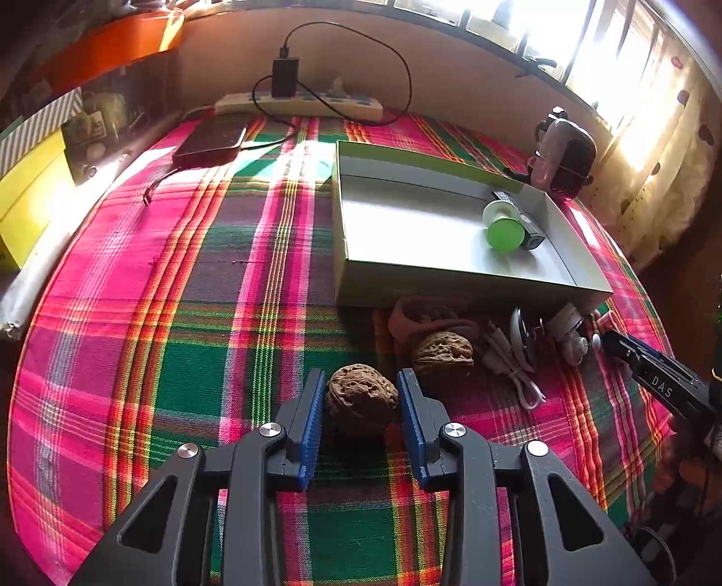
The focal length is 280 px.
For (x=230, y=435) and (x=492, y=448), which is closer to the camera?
(x=492, y=448)

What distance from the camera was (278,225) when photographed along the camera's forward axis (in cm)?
18.5

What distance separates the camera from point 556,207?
0.776ft

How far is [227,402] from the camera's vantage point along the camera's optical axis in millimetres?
113

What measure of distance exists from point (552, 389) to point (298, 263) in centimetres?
18.6

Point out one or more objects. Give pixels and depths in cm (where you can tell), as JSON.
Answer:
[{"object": "green-and-white suction cup", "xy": [505, 227], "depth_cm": 19.5}, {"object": "power strip", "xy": [297, 104], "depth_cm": 31.8}, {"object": "phone", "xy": [209, 142], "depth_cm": 22.6}, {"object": "white cable", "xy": [515, 374]}, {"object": "brown walnut", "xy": [362, 398], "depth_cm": 10.2}, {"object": "open grey box", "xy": [432, 225], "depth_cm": 21.3}]

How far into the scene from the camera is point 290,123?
31.0cm

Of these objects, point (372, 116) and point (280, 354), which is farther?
point (372, 116)

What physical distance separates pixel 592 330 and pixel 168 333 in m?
0.323

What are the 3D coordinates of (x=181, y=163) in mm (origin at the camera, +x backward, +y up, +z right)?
(-211, 144, -182)

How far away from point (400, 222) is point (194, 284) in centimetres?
15.3

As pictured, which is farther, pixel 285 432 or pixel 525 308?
pixel 525 308

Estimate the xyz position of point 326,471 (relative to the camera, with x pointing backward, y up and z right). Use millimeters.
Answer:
(-104, -71, -15)

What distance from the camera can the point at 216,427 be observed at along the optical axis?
10.5cm

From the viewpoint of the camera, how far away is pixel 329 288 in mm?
159

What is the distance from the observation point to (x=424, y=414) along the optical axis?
8.7 cm

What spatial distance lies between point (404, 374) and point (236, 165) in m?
0.241

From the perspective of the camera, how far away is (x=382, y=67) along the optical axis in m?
0.366
